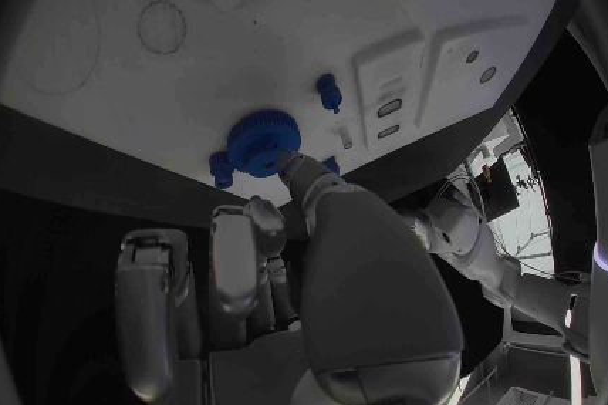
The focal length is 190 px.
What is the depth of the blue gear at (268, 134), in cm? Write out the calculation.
Real size ≈ 5.3 cm
Opposite edges: (237, 168), (287, 115)
Size in the image = √((287 - 237)² + (168 - 115)²) = 73 px
Depth = focal length × real size / size in the image = 190 × 5.3 / 73 = 13.8 cm
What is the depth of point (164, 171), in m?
0.134
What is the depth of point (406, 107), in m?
0.155
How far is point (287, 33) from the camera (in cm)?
8.3
